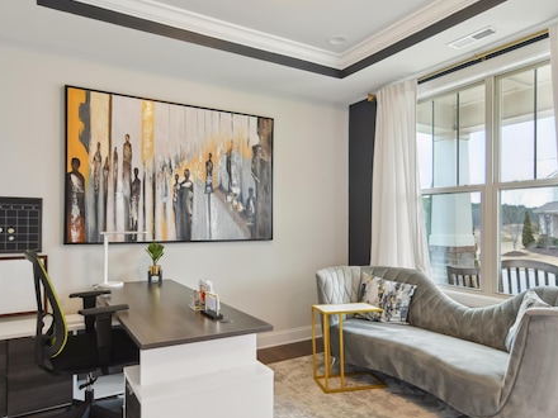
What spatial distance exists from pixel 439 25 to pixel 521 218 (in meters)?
1.61

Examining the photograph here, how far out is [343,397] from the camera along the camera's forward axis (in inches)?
116

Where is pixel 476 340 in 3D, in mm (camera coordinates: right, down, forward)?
(1462, 973, 2959)

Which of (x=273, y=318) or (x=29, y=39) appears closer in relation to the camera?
(x=29, y=39)

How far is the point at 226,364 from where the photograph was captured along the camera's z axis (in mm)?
1963

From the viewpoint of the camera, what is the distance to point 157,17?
119 inches

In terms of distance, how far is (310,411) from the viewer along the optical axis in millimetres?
2720

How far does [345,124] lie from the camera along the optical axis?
480 centimetres

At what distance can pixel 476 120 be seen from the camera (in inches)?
139

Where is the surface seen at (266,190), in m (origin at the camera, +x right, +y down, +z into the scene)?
(-0.12, -0.18, 4.16)

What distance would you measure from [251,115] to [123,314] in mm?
2478

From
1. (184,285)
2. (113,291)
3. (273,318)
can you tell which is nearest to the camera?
(113,291)

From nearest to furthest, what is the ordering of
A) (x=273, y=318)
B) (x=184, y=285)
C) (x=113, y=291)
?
(x=113, y=291), (x=184, y=285), (x=273, y=318)

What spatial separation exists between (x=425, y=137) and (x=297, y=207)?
1473 mm

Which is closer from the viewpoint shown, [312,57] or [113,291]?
[113,291]

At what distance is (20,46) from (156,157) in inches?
48.8

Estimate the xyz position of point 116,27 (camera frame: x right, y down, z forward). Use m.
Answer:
(-1.13, -1.26, 2.91)

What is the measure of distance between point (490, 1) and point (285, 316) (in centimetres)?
325

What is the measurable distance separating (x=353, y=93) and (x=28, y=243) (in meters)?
3.29

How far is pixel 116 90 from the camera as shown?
11.4ft

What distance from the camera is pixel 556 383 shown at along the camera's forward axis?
2.06 m

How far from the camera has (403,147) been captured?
389 cm

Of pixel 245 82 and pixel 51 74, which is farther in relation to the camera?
pixel 245 82
